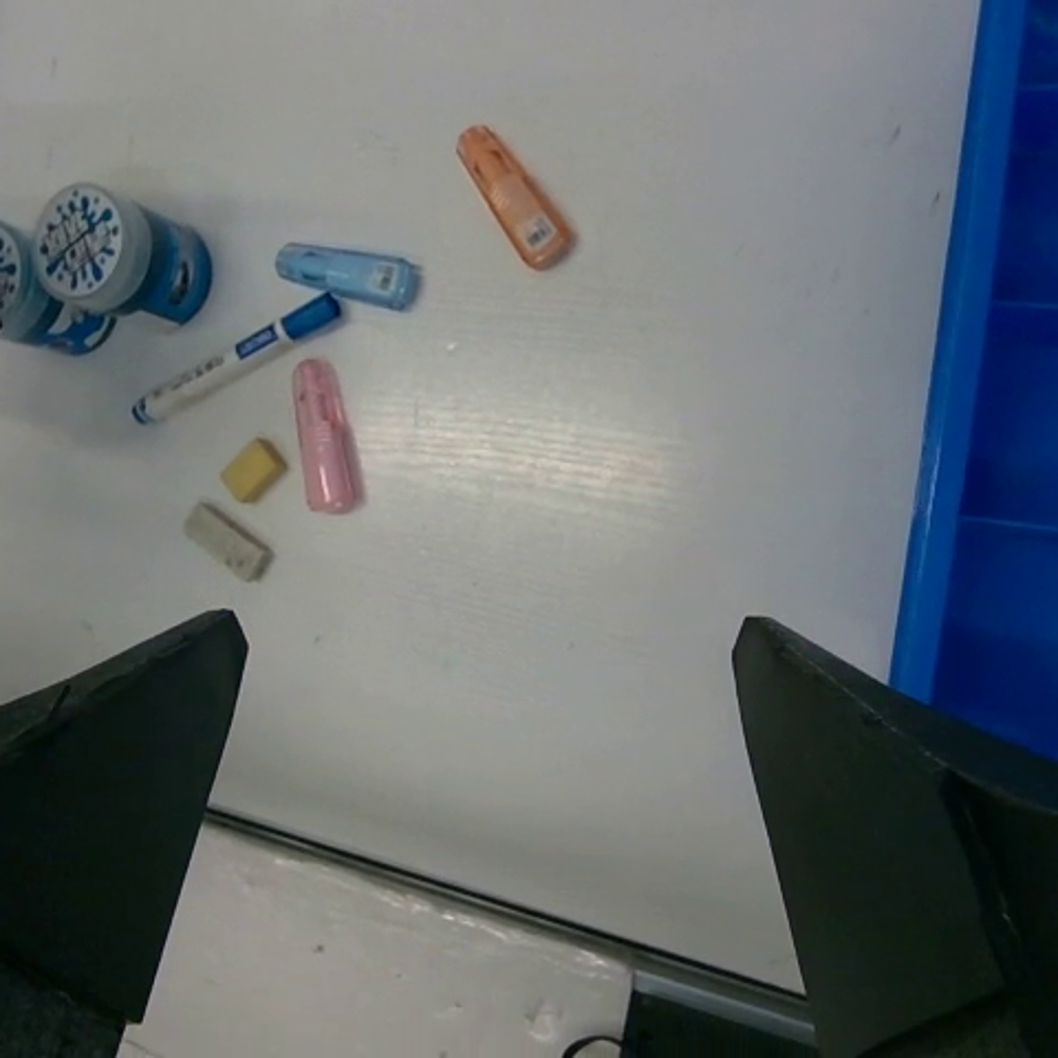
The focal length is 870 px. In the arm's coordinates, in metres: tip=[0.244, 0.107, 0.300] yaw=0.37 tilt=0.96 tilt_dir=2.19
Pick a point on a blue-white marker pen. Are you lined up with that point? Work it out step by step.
Blue-white marker pen: pixel (265, 342)
Spot straight below the gripper: (704, 589)
Offset right in the picture ≈ -0.237 m
Offset up in the picture ≈ 0.134 m
Picture right, in the arm's axes = (cos(yaw), sin(yaw)) = (cos(0.37), sin(0.37)) = (0.932, 0.362)
Picture up, in the arm's axes = (-sin(yaw), cos(yaw)) = (-0.362, 0.932)
Move = offset right × picture right + offset up × picture up = -0.237 × (0.932, 0.362) + 0.134 × (-0.362, 0.932) = (-0.269, 0.039) m
Goal = tip + move = (0.244, 0.107) + (-0.269, 0.039) = (-0.025, 0.146) m
Length of the move = √((-0.269)² + 0.039²) = 0.272 m
Lined up (within 0.02 m)? 0.272 ≥ 0.02, so no
